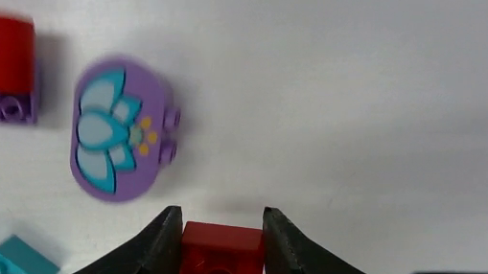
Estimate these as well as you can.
To help a person at the camera spot the small square red plastic brick at pixel [221, 267], should I tell them it's right or left of the little teal brick at pixel [15, 260]?
right
If the small square red plastic brick at pixel [221, 267] were pushed straight away from the little teal brick at pixel [15, 260], which way would it move from the camera's view, right or left?
right
